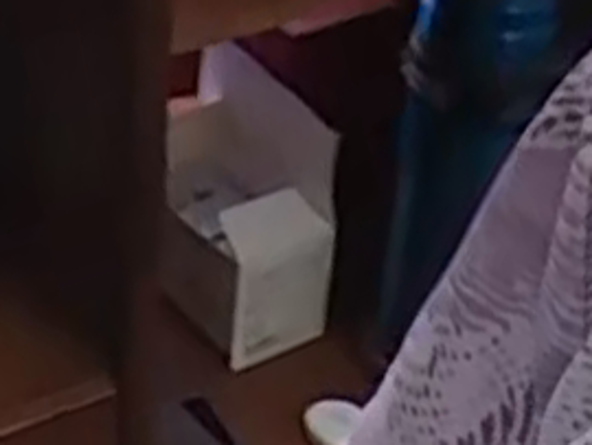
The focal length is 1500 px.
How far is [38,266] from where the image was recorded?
1.072 m

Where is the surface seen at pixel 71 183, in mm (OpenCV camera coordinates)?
(-156, -28, 1032)

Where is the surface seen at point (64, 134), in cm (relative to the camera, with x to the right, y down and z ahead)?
(-15.4, -5.9, 98.8)

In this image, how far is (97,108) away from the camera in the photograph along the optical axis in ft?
3.236

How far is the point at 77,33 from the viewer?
2.967 feet

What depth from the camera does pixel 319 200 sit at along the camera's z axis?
127.7cm

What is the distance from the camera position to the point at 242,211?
1250 mm

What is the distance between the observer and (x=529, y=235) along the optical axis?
1.149 ft

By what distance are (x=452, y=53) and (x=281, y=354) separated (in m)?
0.378

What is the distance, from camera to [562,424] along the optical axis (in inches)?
12.33

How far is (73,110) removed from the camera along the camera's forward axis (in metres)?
0.971

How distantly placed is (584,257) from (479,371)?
7.5 centimetres

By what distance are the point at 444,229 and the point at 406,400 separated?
77.5 cm

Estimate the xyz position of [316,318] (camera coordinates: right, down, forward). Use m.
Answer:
(0.018, 0.086, 1.347)

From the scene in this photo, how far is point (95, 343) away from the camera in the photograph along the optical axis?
3.664 feet
